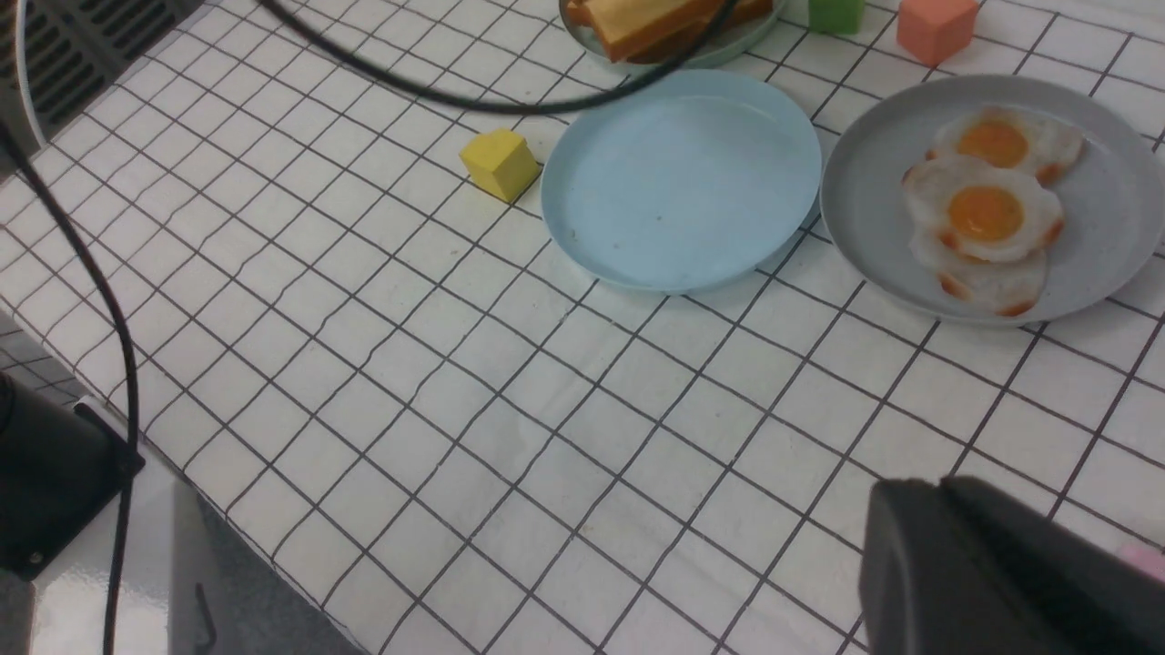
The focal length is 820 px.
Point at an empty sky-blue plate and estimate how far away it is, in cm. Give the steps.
Position in the image: (683, 181)
Opposite edges: (556, 243), (812, 128)
Size in pixels = sqrt((812 - 556)^2 + (243 - 128)^2) = 281 px
Real size: about 18.4 cm
Depth = focal length * real size / size in pixels = 820 * 18.4 / 281 = 53.7 cm
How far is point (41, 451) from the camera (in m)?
0.49
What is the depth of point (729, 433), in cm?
46.3
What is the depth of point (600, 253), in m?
0.54
